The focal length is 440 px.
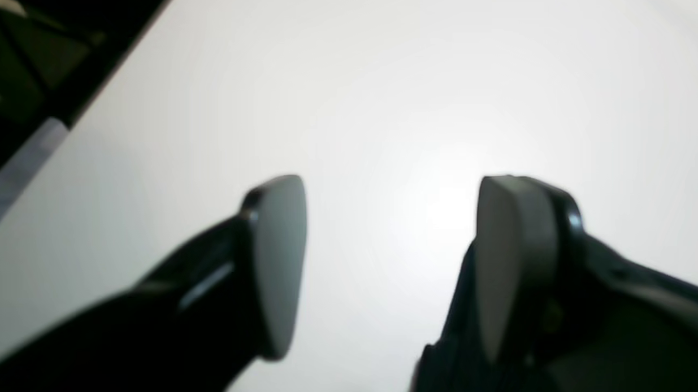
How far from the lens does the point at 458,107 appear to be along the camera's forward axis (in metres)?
0.277

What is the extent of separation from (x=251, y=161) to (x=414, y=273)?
0.382ft

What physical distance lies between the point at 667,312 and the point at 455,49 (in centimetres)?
27.1

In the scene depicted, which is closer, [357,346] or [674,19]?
[357,346]

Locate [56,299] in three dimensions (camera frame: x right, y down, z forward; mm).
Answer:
(-146, 53, 235)

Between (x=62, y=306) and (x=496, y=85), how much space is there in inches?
10.81

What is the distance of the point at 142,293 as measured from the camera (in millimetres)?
71

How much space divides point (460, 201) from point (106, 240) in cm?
19.2

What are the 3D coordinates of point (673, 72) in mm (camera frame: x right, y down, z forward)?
(216, -83, 278)

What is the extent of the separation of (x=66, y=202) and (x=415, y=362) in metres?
0.211

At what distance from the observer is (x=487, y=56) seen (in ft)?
0.971

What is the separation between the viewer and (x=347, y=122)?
27.7 cm

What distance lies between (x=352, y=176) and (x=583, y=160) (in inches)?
5.40

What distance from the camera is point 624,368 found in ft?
0.212

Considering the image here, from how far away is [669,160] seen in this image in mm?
247

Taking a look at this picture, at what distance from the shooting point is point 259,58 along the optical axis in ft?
1.012

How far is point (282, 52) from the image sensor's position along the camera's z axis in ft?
1.016

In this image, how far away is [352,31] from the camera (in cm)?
31.5

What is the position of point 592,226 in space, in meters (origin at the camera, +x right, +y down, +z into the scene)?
(0.135, 0.016, 0.230)

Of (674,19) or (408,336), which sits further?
(674,19)
